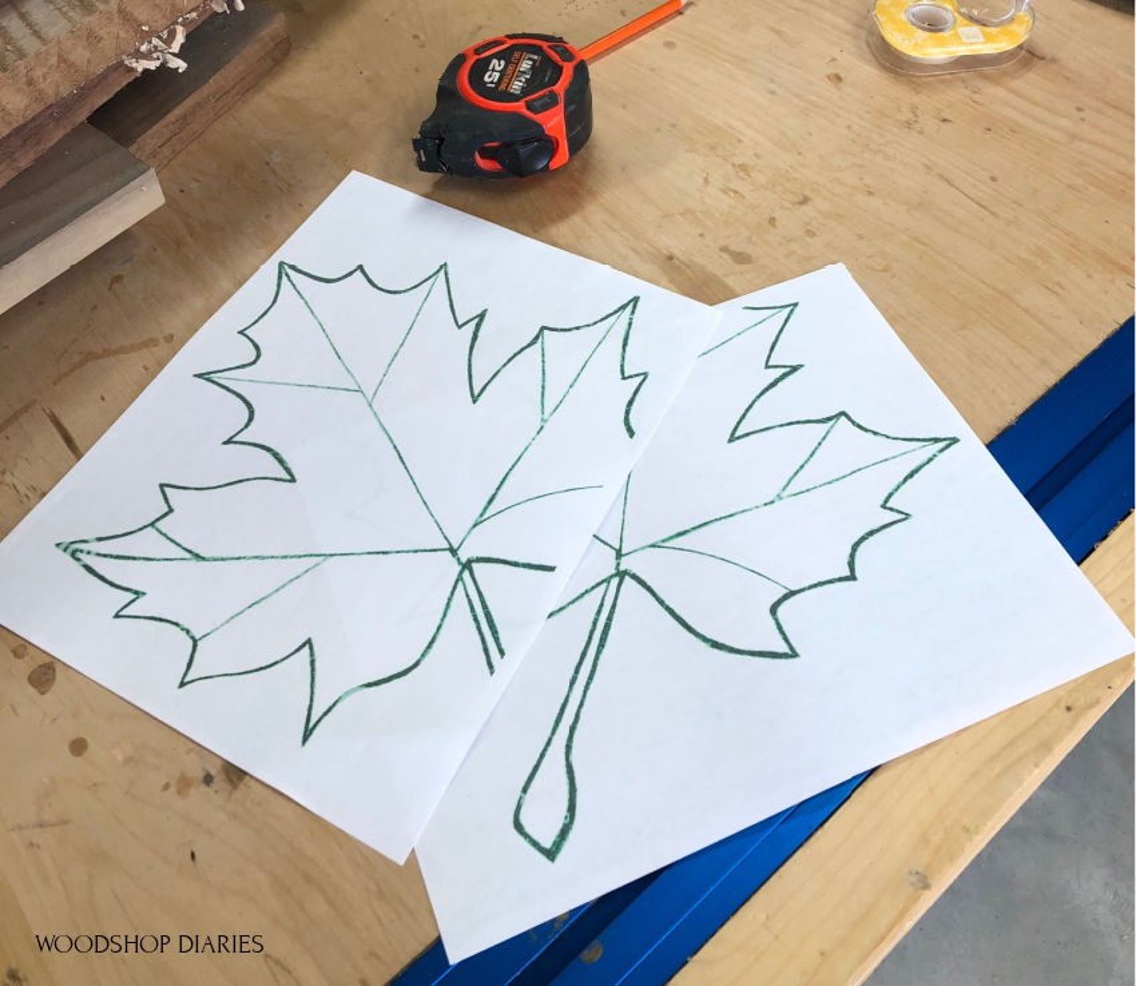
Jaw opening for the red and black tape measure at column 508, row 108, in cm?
9.2 cm
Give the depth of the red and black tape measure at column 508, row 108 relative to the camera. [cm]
63.4 cm
